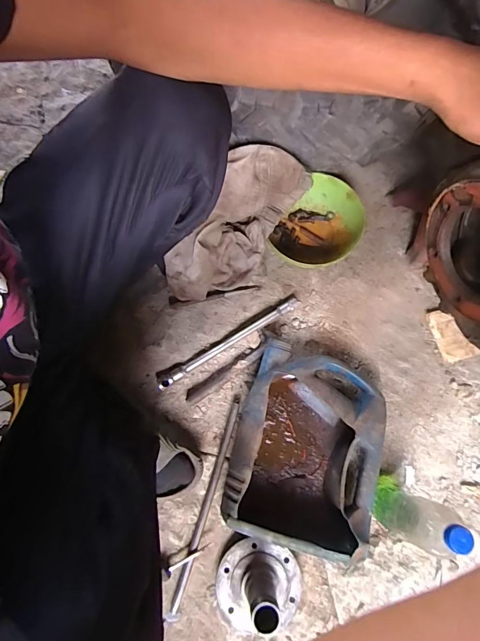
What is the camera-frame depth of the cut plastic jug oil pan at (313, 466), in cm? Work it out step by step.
Edge pixels: (331, 357), (287, 548)
True size across the line of sight ≈ 34.2 cm
Size in the image = √((331 − 287)² + (548 − 357)²) = 196 px
Focal length ≈ 380 px
Depth = focal length × true size / size in the image = 380 × 34.2 / 196 = 66.3 cm
